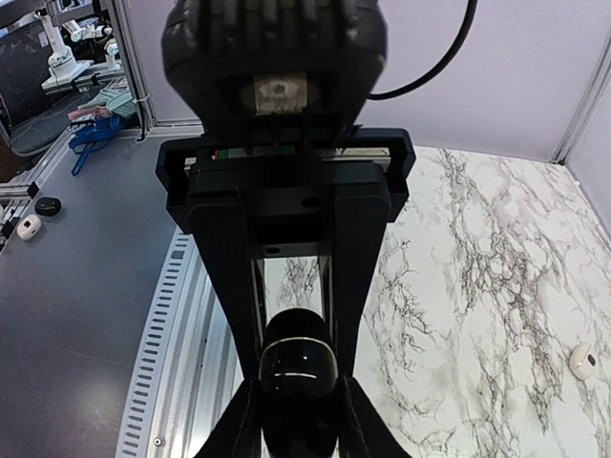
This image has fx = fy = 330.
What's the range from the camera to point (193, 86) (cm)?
6.0 centimeters
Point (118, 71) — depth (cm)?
91.7 centimeters
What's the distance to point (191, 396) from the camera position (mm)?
325 millimeters
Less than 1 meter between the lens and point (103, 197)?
yes
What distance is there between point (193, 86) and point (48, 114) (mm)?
2099 millimeters
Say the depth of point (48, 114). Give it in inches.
57.5 inches
